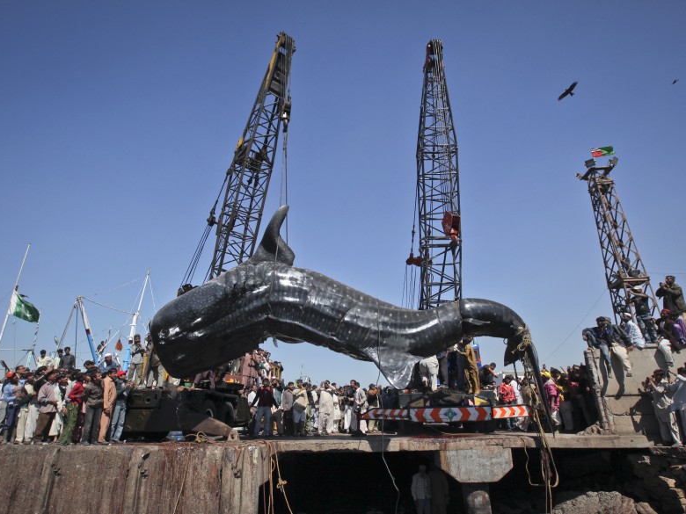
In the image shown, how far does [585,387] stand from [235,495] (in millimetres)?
8364

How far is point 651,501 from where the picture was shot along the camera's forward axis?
8.32 meters

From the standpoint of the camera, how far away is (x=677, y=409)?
27.8 feet

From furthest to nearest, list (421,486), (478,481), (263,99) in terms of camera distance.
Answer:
(263,99), (421,486), (478,481)

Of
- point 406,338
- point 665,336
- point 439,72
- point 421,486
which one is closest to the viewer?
point 406,338

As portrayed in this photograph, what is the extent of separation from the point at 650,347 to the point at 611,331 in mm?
876

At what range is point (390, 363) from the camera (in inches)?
220

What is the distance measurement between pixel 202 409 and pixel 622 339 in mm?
10068

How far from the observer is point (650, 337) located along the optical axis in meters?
11.1

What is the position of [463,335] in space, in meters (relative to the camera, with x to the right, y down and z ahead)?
(1.69, 1.10, 5.88)

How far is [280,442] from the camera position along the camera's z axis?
24.3 ft

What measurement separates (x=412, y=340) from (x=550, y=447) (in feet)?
14.0

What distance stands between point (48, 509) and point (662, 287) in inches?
573

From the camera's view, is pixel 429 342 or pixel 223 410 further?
pixel 223 410

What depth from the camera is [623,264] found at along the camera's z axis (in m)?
31.2

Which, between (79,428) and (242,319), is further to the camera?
(79,428)

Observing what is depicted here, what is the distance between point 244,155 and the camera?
27.6m

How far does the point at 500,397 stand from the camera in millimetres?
12568

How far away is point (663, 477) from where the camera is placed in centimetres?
799

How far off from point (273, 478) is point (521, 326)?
6.49 metres

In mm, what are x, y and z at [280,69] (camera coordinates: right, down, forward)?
(-4250, -12656, 28698)

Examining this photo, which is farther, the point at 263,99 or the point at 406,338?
the point at 263,99

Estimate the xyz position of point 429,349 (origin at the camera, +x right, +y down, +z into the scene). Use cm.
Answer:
(119, 127, 575)
